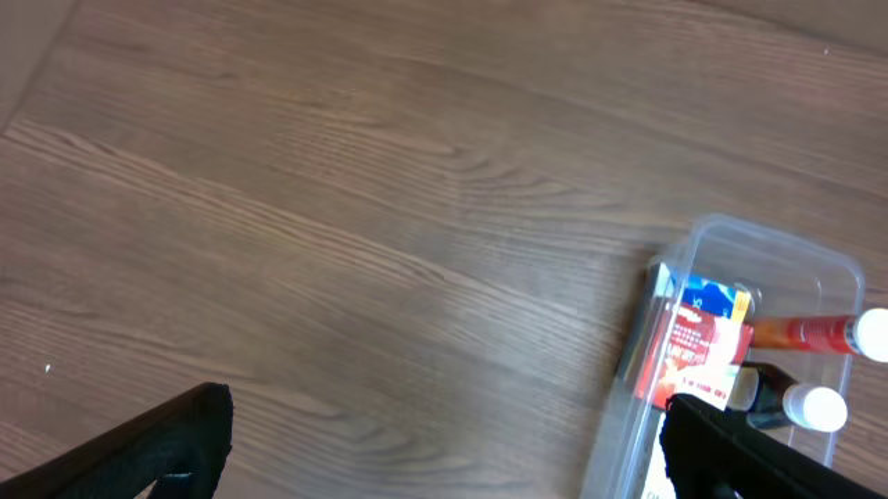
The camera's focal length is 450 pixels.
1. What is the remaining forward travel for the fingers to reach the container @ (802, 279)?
approximately 25.4 cm
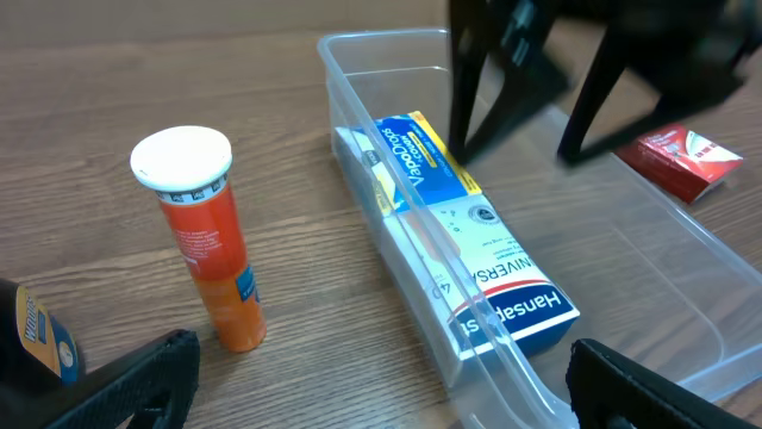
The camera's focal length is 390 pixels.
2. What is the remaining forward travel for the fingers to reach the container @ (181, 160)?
approximately 6.0 cm
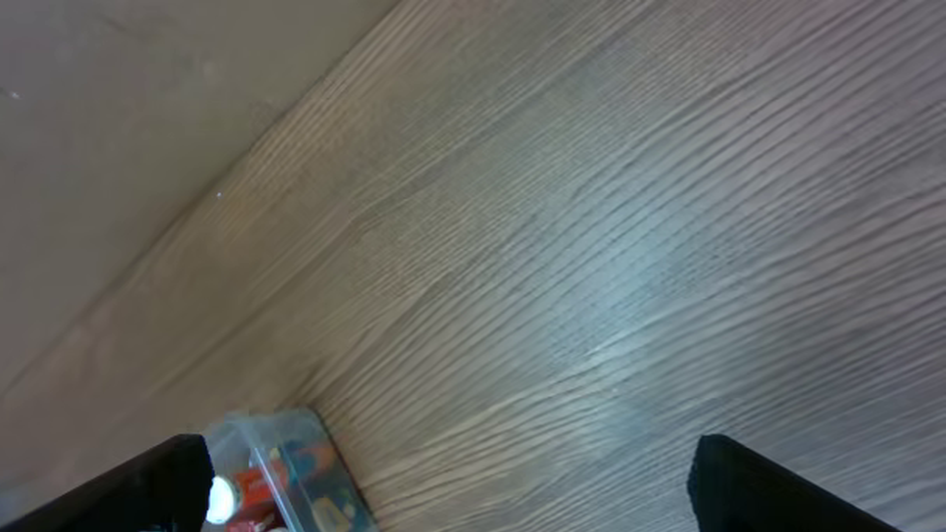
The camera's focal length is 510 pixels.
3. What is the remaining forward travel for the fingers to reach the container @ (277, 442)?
approximately 28.9 cm
